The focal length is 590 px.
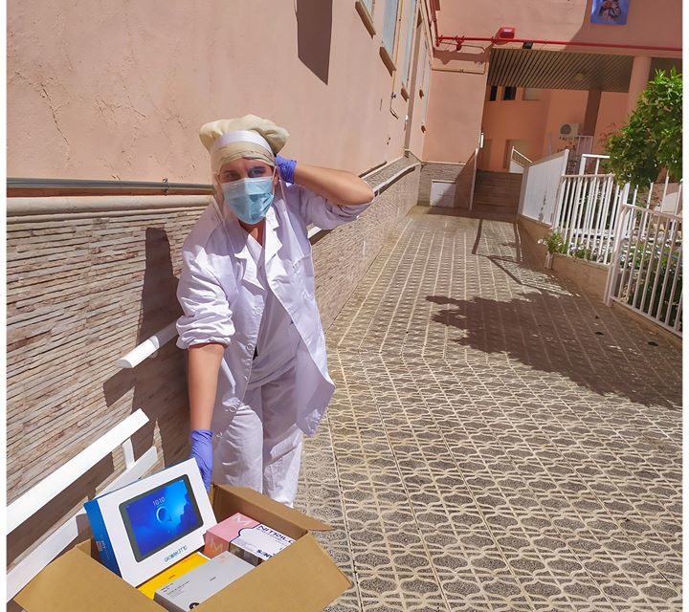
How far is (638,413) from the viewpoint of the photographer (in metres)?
4.23

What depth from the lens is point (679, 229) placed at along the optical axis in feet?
21.0

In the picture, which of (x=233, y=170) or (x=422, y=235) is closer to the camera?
(x=233, y=170)

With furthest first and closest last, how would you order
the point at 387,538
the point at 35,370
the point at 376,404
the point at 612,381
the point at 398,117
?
the point at 398,117 → the point at 612,381 → the point at 376,404 → the point at 387,538 → the point at 35,370

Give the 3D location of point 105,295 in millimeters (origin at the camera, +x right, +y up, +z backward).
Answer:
(-712, 33, -1767)

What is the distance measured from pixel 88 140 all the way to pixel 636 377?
4.69 meters

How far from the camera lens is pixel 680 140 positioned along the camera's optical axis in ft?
14.1

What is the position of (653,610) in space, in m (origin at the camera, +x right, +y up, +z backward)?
(1.21, -1.19, -2.32)

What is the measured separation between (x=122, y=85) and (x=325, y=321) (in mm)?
3556

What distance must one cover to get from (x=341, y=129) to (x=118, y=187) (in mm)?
4030

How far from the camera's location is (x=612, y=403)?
4.38 m

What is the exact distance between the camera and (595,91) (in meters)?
19.4

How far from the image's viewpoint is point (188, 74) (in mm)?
2268

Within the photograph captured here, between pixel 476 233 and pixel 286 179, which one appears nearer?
pixel 286 179

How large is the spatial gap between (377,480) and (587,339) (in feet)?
12.2

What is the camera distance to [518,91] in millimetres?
25562

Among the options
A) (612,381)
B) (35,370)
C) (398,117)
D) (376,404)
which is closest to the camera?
(35,370)

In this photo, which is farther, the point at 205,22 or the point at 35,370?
the point at 205,22

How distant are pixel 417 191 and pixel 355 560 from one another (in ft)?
47.9

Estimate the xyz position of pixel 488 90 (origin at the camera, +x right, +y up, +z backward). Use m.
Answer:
(6.21, 9.31, -25.55)

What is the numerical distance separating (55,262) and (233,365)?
0.71 m

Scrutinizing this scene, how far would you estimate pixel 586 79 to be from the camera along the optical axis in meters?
18.4

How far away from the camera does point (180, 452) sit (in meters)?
2.42
